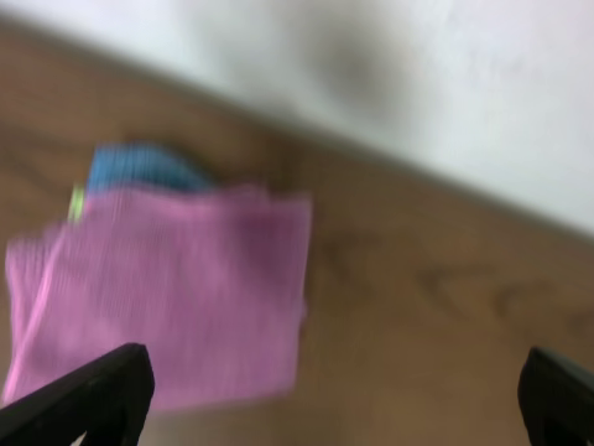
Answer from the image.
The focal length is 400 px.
(1) How far is the cloth at (171, 274) laterally from where the fingertips are in meters?
Solution: Just about 0.102 meters to the left.
(2) Can you tell how far the cloth at (171, 274) is from the camera in meters?
Solution: It's 0.255 meters away.
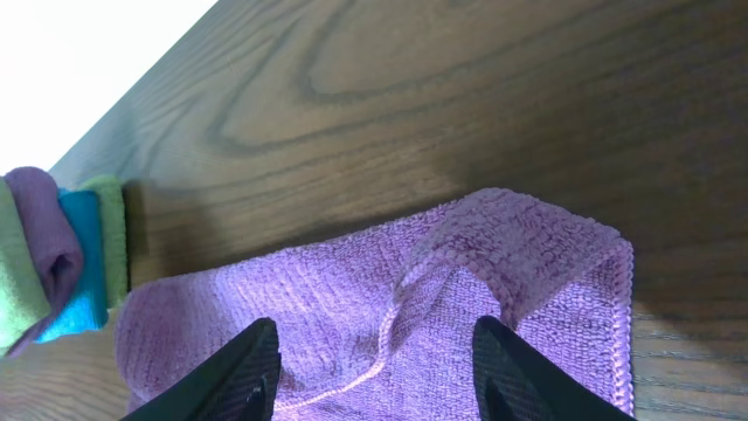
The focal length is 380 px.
(3) How far is the cloth at (375, 297) laterally from where the fingertips are in meters?
Solution: Just about 0.002 meters to the right.
(4) Can you tell how far the cloth at (375, 297) is from the camera in meters?
Solution: It's 0.157 meters away.
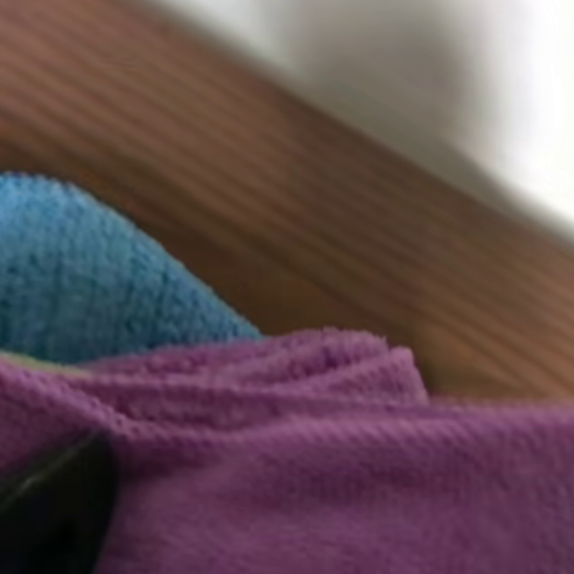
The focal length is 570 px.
(5) How far is the cloth at (301, 469) laterally from where the fingertips are in meters?
Solution: Just about 0.010 meters to the left.
(6) Can you tell how far the cloth at (301, 469) is from the camera in meters?
Solution: It's 0.099 meters away.
